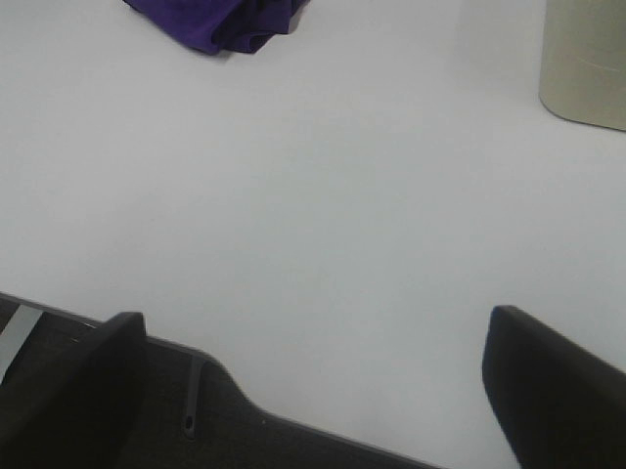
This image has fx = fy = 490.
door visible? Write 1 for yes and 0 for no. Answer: 0
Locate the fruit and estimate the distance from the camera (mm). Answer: This photo doesn't show any fruit.
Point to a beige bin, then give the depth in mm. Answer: (585, 59), 402 millimeters
